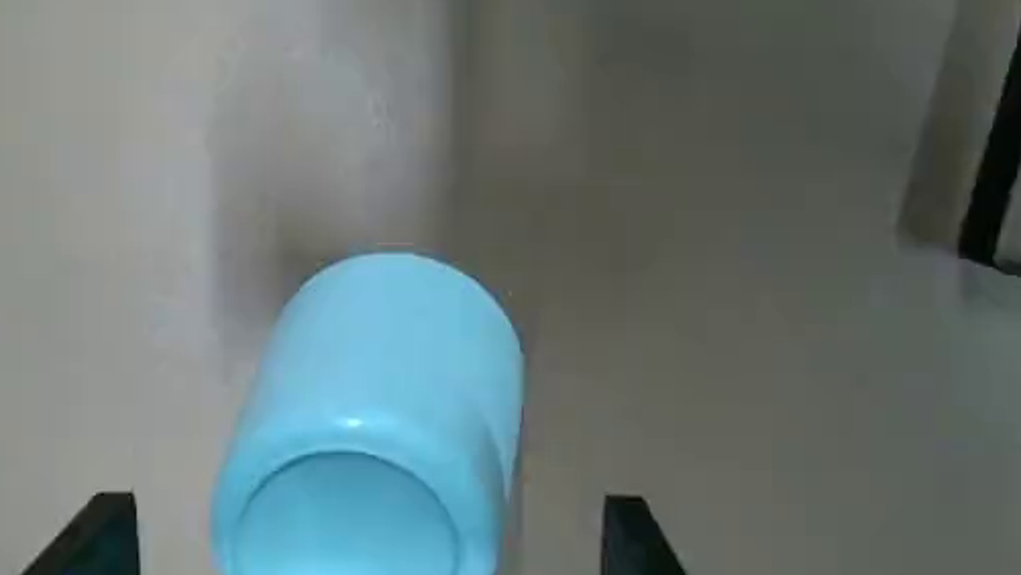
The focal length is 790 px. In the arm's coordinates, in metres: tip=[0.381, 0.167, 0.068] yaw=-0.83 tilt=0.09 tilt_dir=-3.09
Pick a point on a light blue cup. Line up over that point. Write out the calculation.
Light blue cup: at (361, 492)
Going straight down, the gripper lands at: (375, 510)
Error right in the picture ≈ -0.001 m
Error up in the picture ≈ 0.011 m
Picture right, in the arm's axes = (cos(yaw), sin(yaw)) = (cos(-0.83), sin(-0.83)) = (0.675, -0.738)
Picture up, in the arm's axes = (-sin(yaw), cos(yaw)) = (0.738, 0.675)
Move = error right × picture right + error up × picture up = -0.001 × (0.675, -0.738) + 0.011 × (0.738, 0.675) = (0.007, 0.008) m
New position = tip + move = (0.381, 0.167) + (0.007, 0.008) = (0.388, 0.175) m
Length of the move = √(0.007² + 0.008²) = 0.011 m
Lined up to begin with (within 0.02 m)? 0.011 < 0.02, so yes
